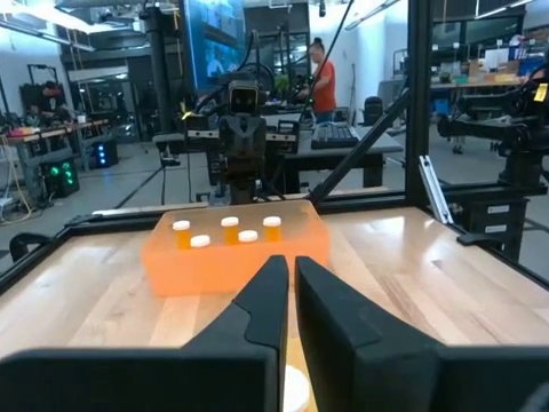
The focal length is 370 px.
**what is distance of the point at (491, 17) to the camera**
4.77 m.

**what is distance of the point at (307, 330) to the camera**
0.09 m.

**what is distance of the point at (509, 183) to the camera**
0.80 m.

**what is distance of the point at (512, 269) to the camera**
0.50 m.

**what is distance of the point at (12, 180) to the camera**
3.94 m.

**what is distance of the point at (486, 168) to the camera**
3.67 m.

